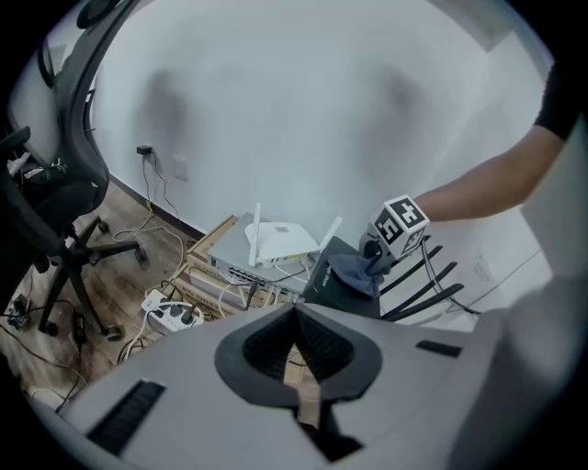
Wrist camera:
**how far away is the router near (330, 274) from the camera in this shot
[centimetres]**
about 28.8 centimetres

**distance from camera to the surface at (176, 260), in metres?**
about 0.548 metres

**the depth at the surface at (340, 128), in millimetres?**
about 306 millimetres

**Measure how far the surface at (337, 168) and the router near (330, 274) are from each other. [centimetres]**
about 29.3 centimetres

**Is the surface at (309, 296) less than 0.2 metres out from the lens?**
nope

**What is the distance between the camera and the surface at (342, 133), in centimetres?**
about 31.2 centimetres

